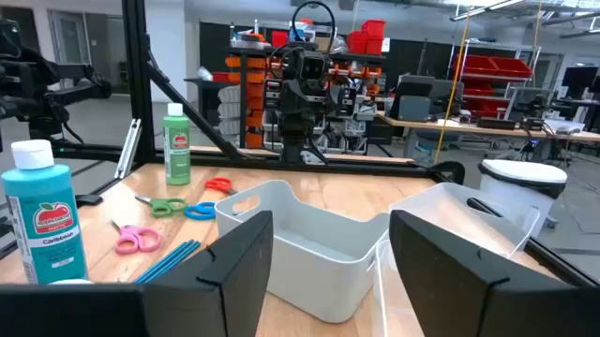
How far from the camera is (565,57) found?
433.2 cm

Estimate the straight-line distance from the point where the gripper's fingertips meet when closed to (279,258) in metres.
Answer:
0.217

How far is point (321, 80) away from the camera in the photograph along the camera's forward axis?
0.589 m

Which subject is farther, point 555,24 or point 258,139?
point 555,24

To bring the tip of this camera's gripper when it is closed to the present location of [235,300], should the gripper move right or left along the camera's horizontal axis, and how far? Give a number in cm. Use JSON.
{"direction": "left", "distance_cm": 2.5}

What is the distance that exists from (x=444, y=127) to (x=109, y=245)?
2178 mm

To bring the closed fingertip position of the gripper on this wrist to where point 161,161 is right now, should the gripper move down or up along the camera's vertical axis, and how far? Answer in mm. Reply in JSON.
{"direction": "up", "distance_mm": 40}

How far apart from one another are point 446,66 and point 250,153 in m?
4.088

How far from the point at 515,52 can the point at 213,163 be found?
198.81 inches

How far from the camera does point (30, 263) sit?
0.277 m

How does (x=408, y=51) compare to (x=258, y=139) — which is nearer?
(x=258, y=139)

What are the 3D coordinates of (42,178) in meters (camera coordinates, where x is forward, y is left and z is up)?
(0.266, 0.228, -0.007)

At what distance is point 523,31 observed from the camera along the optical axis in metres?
4.337

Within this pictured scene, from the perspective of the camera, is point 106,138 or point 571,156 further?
point 571,156

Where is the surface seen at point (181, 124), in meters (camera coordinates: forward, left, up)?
(0.590, 0.233, 0.090)

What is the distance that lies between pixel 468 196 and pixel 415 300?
48.0cm

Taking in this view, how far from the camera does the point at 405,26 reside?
169.29 inches

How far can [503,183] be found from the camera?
1.740m

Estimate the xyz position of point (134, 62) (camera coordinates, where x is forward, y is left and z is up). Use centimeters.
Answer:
(65.6, 36.2, 23.5)

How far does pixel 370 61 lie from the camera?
7.032 feet

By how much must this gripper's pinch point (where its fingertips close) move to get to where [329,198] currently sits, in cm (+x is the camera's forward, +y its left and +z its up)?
(49.8, -4.5, -3.8)

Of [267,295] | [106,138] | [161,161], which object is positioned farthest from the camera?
[106,138]

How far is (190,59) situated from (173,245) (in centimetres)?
456.0

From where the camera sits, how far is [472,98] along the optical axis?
358.4 cm

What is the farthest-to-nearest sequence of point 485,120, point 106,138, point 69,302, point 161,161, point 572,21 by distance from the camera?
1. point 572,21
2. point 106,138
3. point 485,120
4. point 161,161
5. point 69,302

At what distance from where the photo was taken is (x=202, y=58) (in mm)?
4279

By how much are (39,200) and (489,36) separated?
213.19 inches
